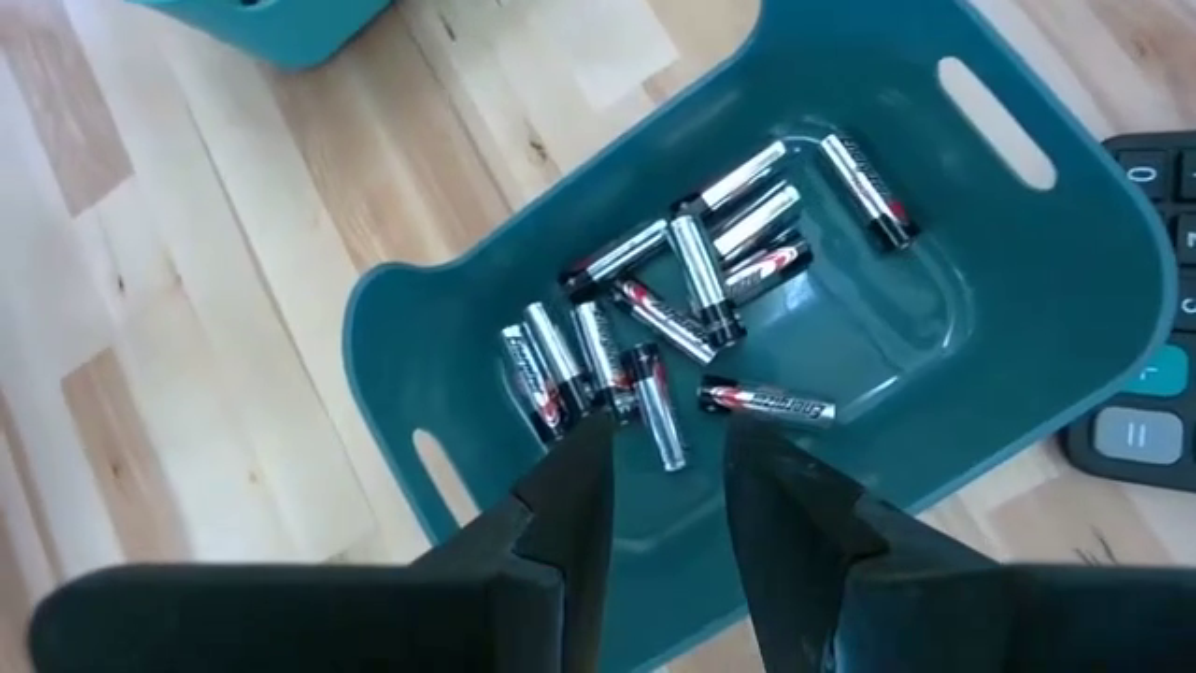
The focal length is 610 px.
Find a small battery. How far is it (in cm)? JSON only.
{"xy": [641, 357], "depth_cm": 23.5}
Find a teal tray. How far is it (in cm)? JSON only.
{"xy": [965, 337], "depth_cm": 21.6}
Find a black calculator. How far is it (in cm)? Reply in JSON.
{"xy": [1131, 440], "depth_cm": 19.4}
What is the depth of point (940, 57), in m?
0.17
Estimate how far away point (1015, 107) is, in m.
0.16
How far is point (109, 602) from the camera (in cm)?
3.5
